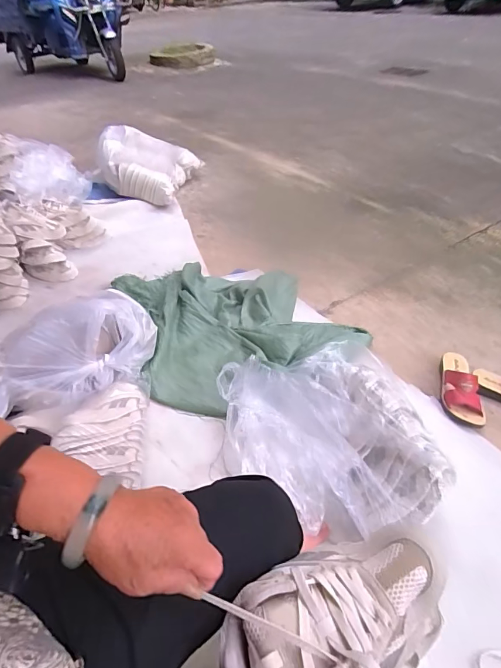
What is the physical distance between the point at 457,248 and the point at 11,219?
5.515ft

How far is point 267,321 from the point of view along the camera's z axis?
1169mm

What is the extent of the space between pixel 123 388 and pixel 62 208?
0.976 m

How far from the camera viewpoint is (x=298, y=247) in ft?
4.841

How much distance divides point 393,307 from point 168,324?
2.386 feet

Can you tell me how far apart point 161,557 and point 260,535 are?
125mm

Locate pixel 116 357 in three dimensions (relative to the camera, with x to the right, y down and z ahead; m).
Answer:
(-0.308, 0.053, 0.894)

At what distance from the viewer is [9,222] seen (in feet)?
4.260

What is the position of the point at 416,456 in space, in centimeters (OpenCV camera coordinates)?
(29.9, 22.1, 73.2)

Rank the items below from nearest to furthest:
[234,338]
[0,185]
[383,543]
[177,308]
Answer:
[383,543]
[234,338]
[177,308]
[0,185]

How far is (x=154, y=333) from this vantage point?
1.031 m

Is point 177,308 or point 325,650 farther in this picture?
point 177,308

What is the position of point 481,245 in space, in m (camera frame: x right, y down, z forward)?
(0.949, -0.367, 1.676)

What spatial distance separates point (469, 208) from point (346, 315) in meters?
1.213

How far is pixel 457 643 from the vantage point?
65.9 cm

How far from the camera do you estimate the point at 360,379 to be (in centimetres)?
87.3

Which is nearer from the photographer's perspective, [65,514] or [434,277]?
[65,514]

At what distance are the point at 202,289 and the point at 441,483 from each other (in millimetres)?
894

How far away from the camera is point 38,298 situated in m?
1.331

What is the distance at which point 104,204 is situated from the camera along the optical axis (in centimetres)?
185.1

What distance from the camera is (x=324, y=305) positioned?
1316 millimetres

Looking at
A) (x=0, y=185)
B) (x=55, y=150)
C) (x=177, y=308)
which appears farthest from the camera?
(x=55, y=150)

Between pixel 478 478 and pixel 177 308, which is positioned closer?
pixel 478 478
